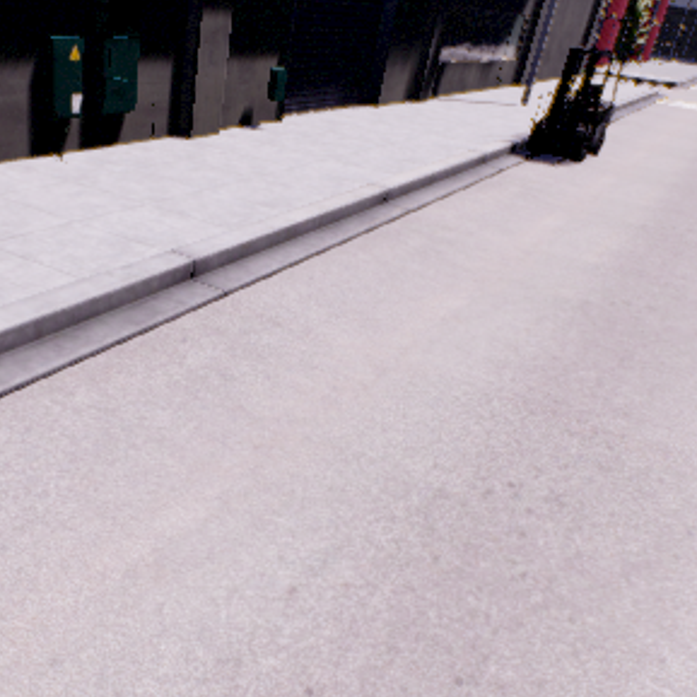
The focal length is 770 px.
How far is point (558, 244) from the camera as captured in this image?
11758 mm

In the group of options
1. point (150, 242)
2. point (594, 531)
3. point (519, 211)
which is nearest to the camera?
point (594, 531)

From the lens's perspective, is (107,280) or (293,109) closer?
(107,280)

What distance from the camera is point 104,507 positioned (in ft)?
14.0

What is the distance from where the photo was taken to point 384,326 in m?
7.69

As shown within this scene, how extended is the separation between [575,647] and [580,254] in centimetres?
812

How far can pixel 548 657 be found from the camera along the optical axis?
3941 millimetres

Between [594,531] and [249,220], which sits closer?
[594,531]

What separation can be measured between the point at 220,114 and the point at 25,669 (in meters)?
12.2

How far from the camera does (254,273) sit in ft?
27.0

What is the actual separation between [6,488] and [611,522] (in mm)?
3818

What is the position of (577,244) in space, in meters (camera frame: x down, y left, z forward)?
(-1.40, -3.14, 11.93)

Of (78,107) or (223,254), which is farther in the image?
(78,107)

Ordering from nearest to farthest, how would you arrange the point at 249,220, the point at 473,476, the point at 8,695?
the point at 8,695 < the point at 473,476 < the point at 249,220

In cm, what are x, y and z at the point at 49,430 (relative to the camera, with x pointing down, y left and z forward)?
(54, 200, 487)

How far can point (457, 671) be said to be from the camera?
370cm

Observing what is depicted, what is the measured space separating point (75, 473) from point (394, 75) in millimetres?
18702

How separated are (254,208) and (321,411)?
184 inches

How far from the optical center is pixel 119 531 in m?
4.09

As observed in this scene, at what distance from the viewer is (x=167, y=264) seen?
7.38 m

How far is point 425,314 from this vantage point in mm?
8196

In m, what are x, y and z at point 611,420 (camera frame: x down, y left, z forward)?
(0.62, -2.06, 6.66)

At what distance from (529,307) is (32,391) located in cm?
562
